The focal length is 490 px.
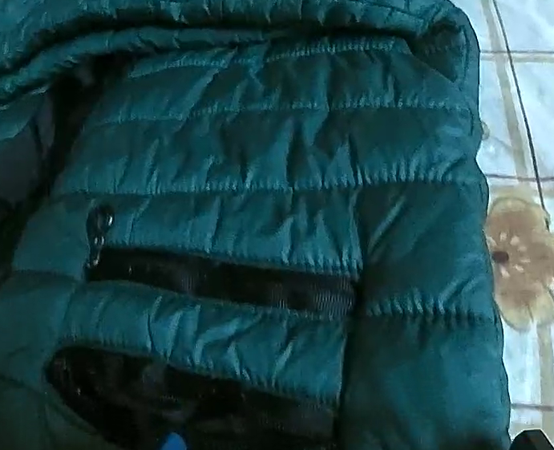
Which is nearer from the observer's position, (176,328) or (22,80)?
(176,328)

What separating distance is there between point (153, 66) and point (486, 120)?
184 mm

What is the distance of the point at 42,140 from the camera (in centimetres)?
26.6

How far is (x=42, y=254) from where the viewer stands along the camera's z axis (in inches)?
7.82

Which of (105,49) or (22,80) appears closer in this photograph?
(105,49)

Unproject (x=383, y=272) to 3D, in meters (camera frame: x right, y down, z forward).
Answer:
(0.032, 0.014, 0.146)

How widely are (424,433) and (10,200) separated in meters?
0.237

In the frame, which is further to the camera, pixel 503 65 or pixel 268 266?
pixel 503 65

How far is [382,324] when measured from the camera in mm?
136

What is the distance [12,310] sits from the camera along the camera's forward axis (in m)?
0.183

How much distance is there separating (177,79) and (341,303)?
168 mm

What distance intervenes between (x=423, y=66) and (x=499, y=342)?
13.0cm

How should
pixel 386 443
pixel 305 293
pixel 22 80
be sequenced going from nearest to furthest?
pixel 386 443 → pixel 305 293 → pixel 22 80

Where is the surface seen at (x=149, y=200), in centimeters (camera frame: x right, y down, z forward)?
(-5.2, -1.1, 19.7)

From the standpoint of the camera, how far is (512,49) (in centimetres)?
23.7

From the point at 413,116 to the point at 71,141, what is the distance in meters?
0.175

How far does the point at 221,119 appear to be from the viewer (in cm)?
21.9

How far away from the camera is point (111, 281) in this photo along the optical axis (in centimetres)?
17.8

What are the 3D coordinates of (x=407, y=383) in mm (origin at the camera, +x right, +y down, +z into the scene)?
(34, 41, 122)

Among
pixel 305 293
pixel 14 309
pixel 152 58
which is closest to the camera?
pixel 305 293

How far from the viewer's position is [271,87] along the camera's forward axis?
225mm

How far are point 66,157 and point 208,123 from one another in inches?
3.24

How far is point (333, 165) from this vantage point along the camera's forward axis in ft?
0.585
